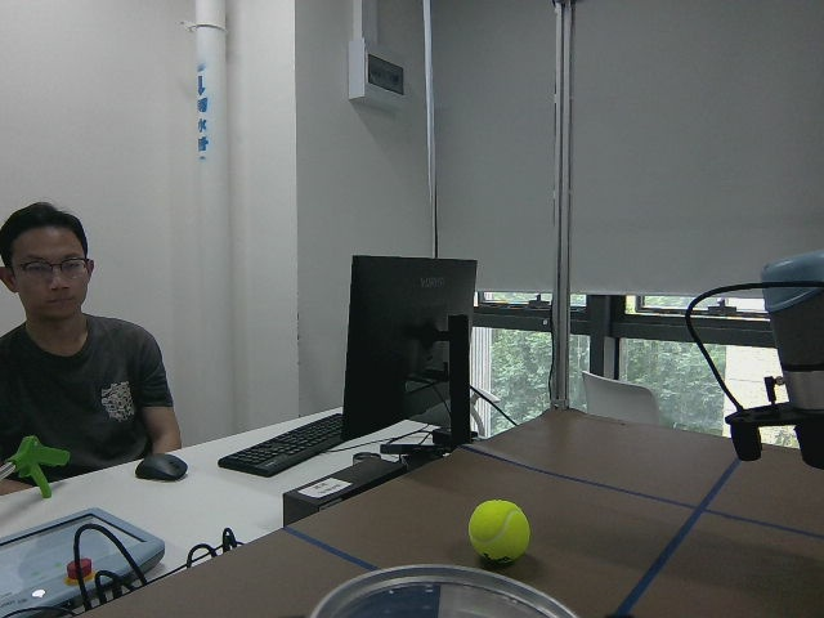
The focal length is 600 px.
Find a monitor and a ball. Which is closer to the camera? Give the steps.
Monitor: pixel (410, 303), depth ~ 115.1 cm
Ball: pixel (498, 524), depth ~ 64.9 cm
Comparison: 64.9 < 115.1
Closer to the camera: ball
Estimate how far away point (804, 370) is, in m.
0.576
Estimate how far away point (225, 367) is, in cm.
259.8
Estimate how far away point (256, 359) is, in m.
2.538
